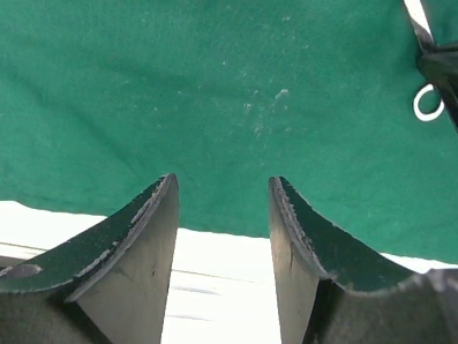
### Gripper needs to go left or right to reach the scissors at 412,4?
Right, no doubt.

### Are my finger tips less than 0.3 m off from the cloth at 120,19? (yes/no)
Yes.

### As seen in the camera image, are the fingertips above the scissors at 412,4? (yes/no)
No.

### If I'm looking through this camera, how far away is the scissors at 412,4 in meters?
It's 0.305 m away.

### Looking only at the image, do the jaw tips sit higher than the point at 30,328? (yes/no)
Yes.

